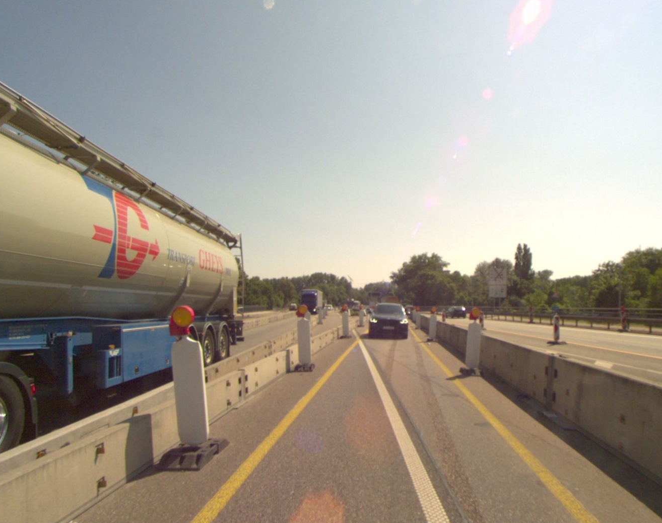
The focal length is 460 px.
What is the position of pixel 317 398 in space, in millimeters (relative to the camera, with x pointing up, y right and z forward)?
(-2494, -194, 8171)

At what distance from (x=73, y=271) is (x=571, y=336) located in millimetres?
22467

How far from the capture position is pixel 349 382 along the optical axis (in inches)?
375

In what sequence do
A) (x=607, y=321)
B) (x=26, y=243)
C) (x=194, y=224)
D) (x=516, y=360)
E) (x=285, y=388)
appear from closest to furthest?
(x=26, y=243)
(x=516, y=360)
(x=285, y=388)
(x=194, y=224)
(x=607, y=321)

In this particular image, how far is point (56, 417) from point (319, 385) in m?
4.62

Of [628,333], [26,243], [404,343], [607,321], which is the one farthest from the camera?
[607,321]

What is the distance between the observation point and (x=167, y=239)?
8.95 metres

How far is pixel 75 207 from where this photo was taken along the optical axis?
617cm

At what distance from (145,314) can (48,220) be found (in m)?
3.33

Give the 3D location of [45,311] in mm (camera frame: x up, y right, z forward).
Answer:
(-640, -3389, 5906)

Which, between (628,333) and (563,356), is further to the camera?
(628,333)

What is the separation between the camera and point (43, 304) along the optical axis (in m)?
5.81

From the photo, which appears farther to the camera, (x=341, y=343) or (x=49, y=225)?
(x=341, y=343)

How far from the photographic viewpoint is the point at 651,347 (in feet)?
54.0

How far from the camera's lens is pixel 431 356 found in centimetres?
1439

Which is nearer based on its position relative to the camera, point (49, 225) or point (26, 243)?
point (26, 243)

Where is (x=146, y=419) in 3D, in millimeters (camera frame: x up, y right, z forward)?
(-1875, -2112, 5470)

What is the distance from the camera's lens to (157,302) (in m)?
8.89

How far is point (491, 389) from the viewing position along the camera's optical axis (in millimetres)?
8861

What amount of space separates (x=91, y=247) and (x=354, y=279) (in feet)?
239

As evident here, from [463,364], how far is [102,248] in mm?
9685

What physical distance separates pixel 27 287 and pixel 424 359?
10.6m

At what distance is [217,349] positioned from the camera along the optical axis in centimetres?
1179
